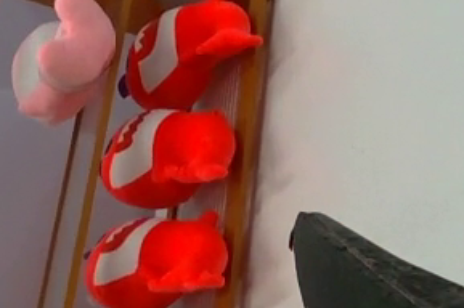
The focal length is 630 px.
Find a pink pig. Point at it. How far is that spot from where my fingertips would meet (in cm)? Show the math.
Where the fingertips would meet: at (121, 222), depth: about 14.9 cm
Pink pig: at (61, 63), depth: about 60.4 cm
Ahead = object depth - fingertip depth = 60.4 - 14.9 = 45.5 cm
Right of the fingertips: about -7.5 cm
Down from the fingertips: about -10.3 cm
Distance = sqrt(ahead^2 + right^2 + down^2) = sqrt(45.5^2 + (-7.5)^2 + (-10.3)^2) = 47.3 cm
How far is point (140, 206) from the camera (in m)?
0.69
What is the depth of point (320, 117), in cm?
54.1
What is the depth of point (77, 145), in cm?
72.6
